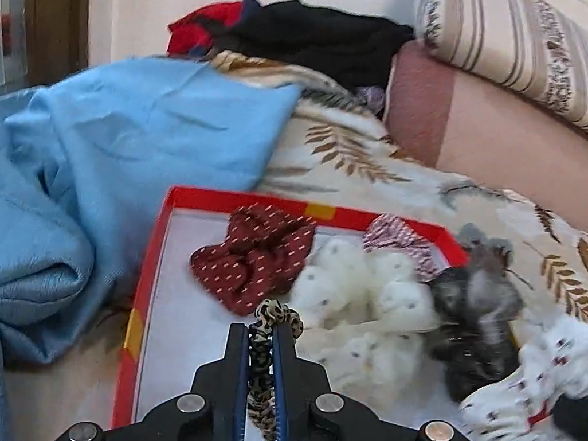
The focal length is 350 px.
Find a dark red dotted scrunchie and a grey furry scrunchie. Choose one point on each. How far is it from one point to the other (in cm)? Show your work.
Dark red dotted scrunchie: at (249, 260), depth ~ 21.8 cm
Grey furry scrunchie: at (473, 312), depth ~ 18.6 cm
Offset in the image plane ~ 14.0 cm
Depth offset = 21.8 - 18.6 = 3.2 cm
Distance = sqrt(offset in the image plane**2 + depth offset**2) = sqrt(14.0**2 + 3.2**2) = 14.4 cm
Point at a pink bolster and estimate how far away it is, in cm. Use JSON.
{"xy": [496, 128], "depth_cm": 50.5}
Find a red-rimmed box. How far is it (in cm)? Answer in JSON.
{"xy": [143, 295], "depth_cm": 19.6}
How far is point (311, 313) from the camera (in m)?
0.194
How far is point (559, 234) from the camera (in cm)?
43.5
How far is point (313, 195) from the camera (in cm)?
36.8
